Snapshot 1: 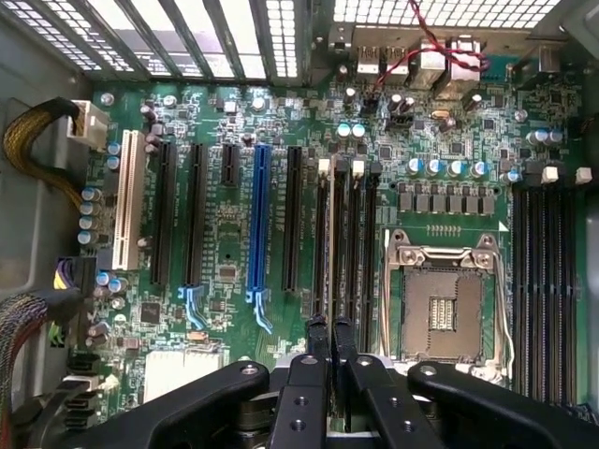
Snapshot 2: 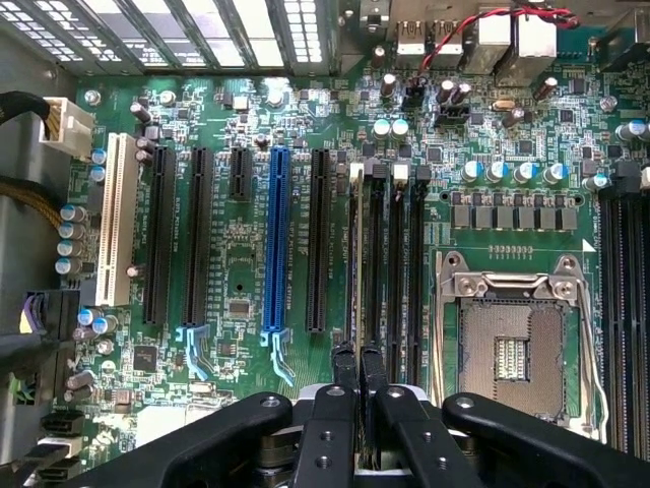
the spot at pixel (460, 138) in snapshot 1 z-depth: 23.7 centimeters
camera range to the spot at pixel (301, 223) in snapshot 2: 20.4 centimeters
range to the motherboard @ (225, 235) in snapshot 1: 23.5 centimeters
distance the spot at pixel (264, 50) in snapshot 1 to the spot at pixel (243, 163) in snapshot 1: 6.9 centimeters
